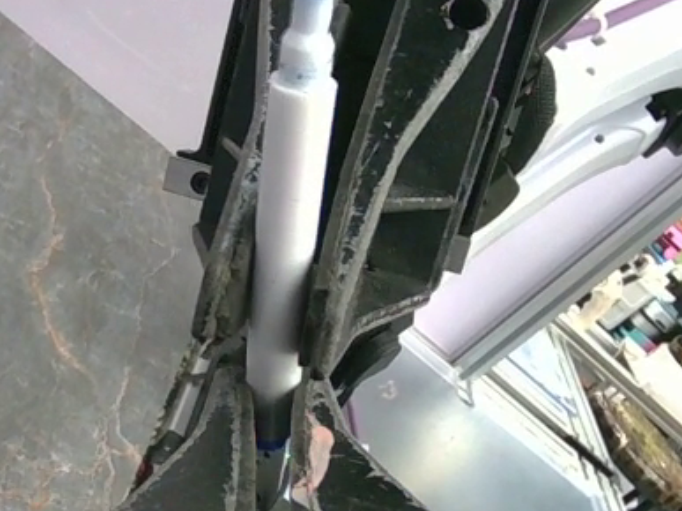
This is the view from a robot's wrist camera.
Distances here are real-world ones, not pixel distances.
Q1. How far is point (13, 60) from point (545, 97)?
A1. about 0.486 metres

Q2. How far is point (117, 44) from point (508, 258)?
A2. about 0.444 metres

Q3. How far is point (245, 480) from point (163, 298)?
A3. about 0.475 metres

